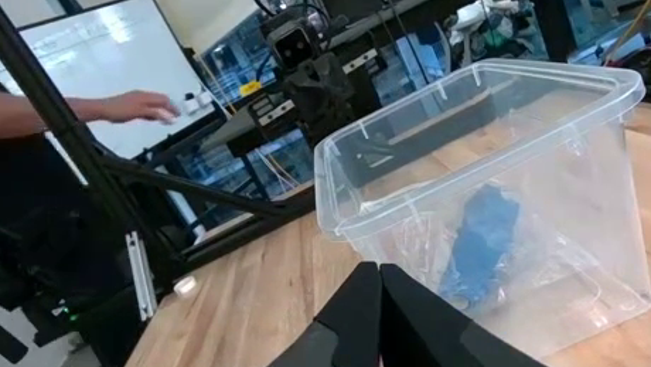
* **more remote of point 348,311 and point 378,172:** point 378,172
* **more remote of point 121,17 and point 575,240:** point 121,17
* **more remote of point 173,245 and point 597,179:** point 173,245
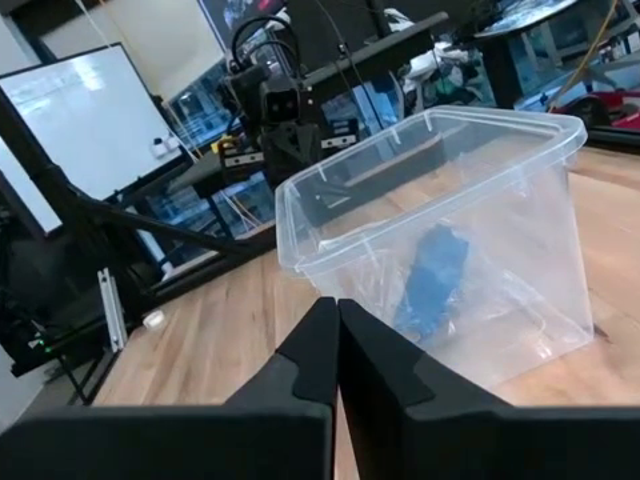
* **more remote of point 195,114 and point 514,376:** point 195,114
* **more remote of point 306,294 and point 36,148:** point 36,148
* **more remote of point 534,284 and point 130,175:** point 130,175
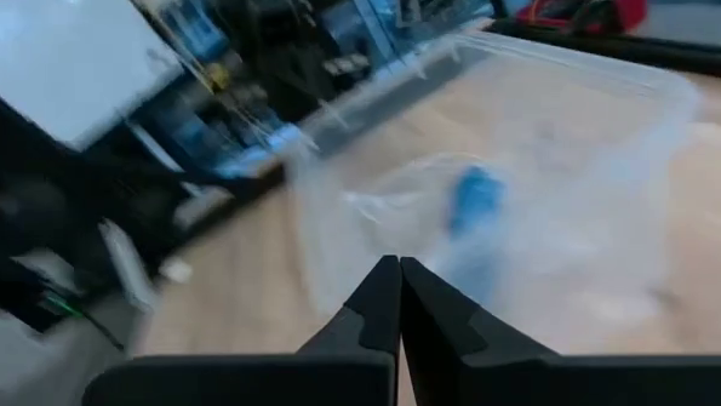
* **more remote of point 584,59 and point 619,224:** point 584,59
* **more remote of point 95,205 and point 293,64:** point 95,205
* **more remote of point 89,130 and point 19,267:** point 89,130
